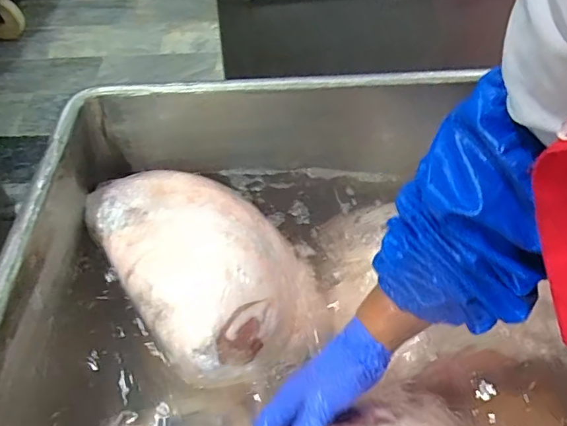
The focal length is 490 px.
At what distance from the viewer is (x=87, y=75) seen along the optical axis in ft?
6.287

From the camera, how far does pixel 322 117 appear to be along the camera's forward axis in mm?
621

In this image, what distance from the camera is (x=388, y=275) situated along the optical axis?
39.5cm

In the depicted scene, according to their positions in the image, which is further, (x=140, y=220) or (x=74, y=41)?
(x=74, y=41)

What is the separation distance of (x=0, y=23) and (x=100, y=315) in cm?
194.1

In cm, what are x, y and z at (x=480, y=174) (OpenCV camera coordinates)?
(13.2, -2.6, 33.2)

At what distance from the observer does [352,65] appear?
865 mm

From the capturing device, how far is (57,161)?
0.533 m

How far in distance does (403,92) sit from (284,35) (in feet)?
0.885

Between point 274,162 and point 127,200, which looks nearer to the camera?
point 127,200

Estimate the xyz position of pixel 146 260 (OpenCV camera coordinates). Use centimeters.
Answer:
(-14.1, 4.9, 51.0)

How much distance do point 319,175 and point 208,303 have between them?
291 mm

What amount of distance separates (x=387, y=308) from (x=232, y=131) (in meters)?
0.344

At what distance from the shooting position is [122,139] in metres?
0.657

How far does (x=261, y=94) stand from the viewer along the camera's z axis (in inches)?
23.66

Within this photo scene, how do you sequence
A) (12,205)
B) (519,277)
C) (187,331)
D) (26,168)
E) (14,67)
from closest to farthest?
(519,277)
(187,331)
(12,205)
(26,168)
(14,67)

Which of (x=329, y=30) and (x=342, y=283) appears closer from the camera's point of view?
(x=342, y=283)

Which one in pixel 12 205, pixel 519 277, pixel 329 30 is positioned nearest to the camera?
pixel 519 277

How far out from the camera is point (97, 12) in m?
2.274

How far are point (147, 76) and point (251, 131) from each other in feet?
4.842

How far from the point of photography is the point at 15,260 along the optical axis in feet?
1.480

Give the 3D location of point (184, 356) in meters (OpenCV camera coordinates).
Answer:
(-0.094, 0.136, 0.471)

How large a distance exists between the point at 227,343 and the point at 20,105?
1.695m
